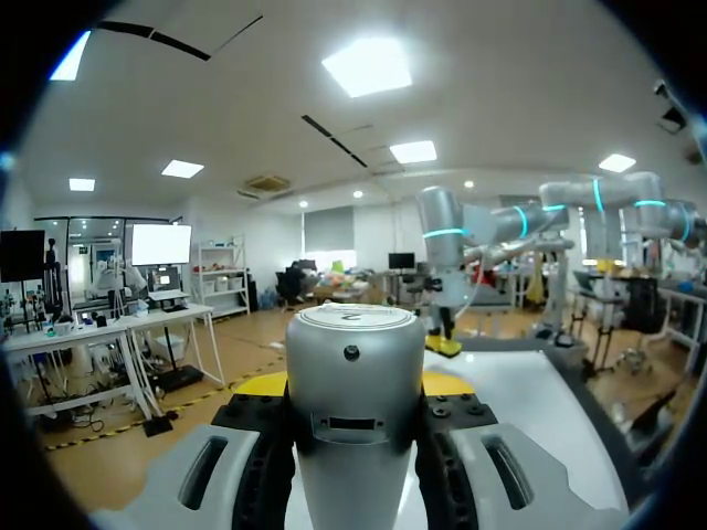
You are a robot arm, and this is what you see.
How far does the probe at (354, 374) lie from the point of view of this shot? Roughly 7 centimetres.
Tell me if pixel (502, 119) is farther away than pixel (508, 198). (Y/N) N.
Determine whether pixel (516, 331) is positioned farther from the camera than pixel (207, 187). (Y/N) N.
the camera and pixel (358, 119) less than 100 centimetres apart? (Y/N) N.
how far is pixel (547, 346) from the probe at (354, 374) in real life About 88 centimetres apart.
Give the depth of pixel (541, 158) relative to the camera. 254 centimetres or so.
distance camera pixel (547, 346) I'd say 60 centimetres.
